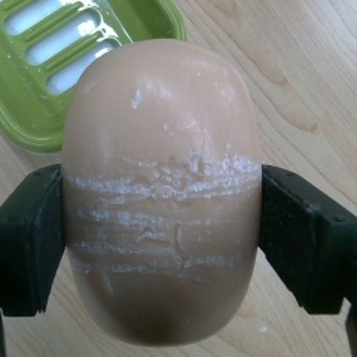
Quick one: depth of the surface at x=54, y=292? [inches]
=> 6.7 inches
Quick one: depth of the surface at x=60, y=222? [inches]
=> 3.1 inches
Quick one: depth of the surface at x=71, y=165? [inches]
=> 3.0 inches
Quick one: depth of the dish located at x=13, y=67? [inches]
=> 5.9 inches
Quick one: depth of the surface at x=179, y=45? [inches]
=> 3.1 inches
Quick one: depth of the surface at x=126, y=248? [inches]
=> 2.9 inches
